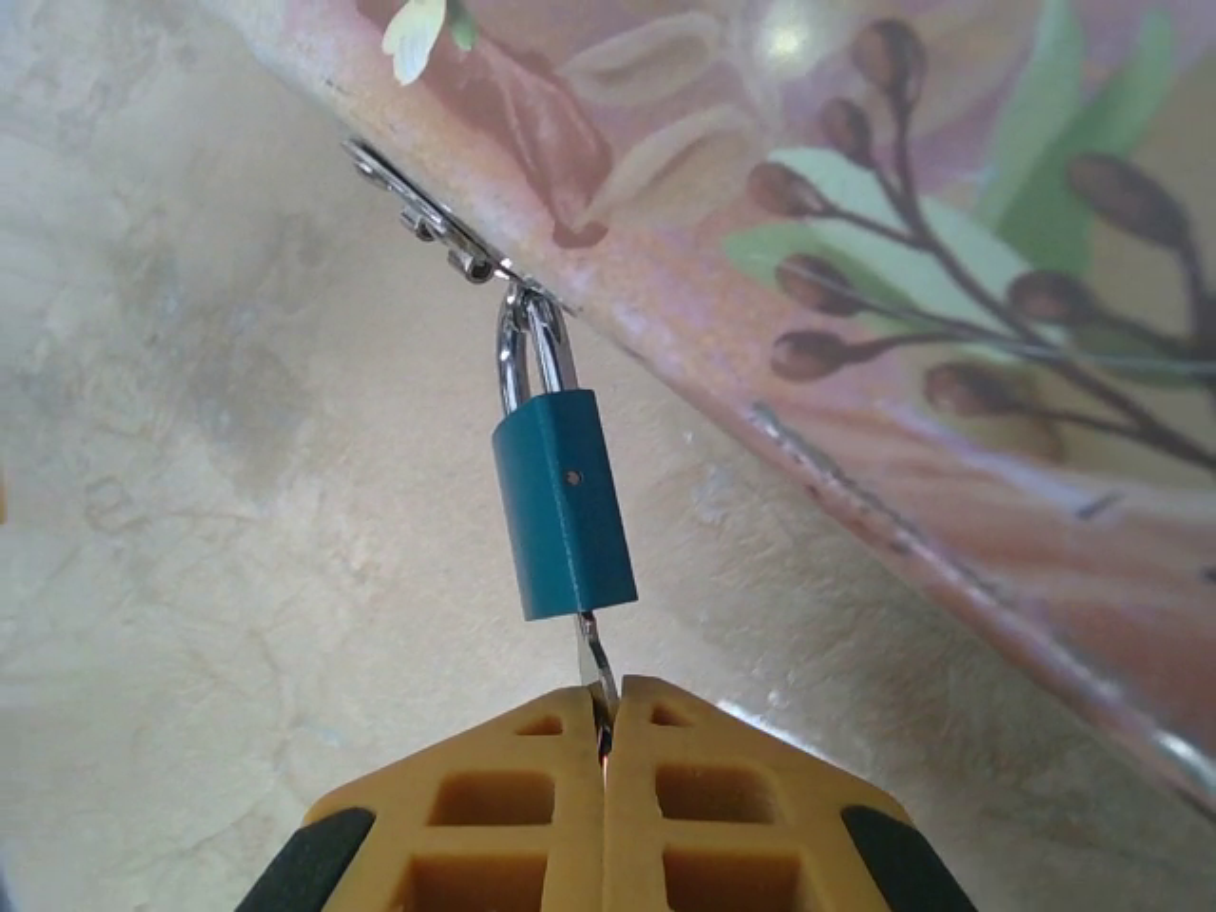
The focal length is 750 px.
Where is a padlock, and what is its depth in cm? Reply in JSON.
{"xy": [551, 455], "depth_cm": 8.7}
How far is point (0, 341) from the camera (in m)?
0.36
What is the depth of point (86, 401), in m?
0.29
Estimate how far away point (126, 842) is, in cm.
22.6
